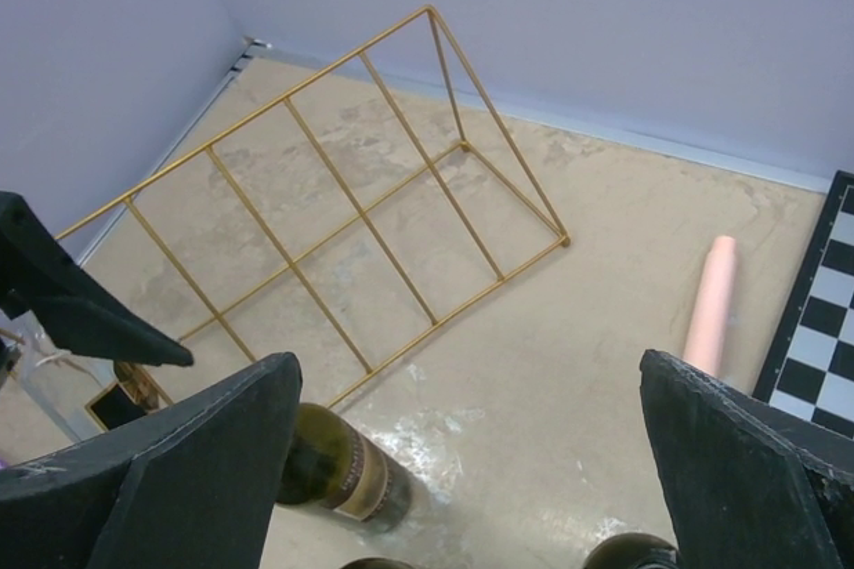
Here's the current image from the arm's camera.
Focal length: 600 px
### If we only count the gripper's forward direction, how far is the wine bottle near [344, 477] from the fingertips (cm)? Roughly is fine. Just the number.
11

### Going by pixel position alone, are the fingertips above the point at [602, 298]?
no

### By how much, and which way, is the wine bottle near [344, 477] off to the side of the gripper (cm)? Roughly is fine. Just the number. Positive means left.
+9

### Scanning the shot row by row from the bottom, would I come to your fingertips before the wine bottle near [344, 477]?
no

